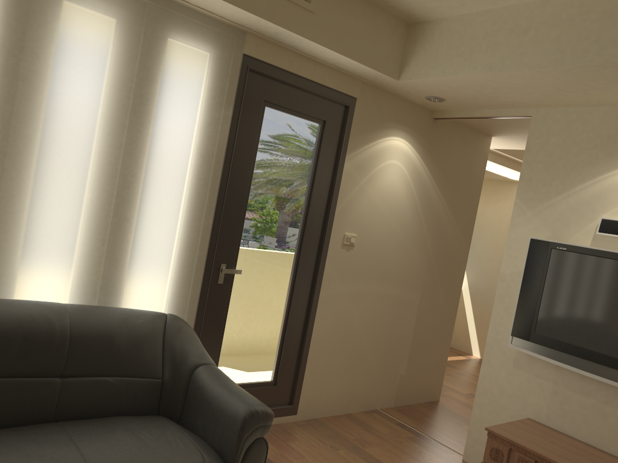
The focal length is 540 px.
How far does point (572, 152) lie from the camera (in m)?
3.57

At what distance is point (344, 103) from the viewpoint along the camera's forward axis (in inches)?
153

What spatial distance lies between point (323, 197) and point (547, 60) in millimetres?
1697

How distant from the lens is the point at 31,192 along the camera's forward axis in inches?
105

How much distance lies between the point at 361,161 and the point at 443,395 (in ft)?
8.94

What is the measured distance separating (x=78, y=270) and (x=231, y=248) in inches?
38.0

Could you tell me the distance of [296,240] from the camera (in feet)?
12.7

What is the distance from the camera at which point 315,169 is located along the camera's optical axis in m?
3.85

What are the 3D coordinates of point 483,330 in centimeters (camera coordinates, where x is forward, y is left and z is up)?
(747, -244, -138)

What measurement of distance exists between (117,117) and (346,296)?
2.18 meters

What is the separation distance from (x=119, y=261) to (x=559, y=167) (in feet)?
9.48

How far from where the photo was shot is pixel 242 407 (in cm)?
249

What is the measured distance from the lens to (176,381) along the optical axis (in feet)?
9.24

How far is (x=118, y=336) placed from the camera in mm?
2651

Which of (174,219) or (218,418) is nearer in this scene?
(218,418)

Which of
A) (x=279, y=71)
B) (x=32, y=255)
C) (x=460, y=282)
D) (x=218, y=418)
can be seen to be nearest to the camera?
(x=218, y=418)

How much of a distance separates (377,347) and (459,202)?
1.55 m

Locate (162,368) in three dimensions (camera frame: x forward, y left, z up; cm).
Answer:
(280, 77, -71)

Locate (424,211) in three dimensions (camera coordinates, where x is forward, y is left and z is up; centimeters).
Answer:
(464, -100, 17)

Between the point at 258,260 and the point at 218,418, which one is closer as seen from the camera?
the point at 218,418

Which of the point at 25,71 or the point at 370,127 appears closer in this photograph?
the point at 25,71

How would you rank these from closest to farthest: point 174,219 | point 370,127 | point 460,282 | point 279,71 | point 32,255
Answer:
point 32,255 < point 174,219 < point 279,71 < point 370,127 < point 460,282

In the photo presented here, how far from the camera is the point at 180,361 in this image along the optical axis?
2858 mm
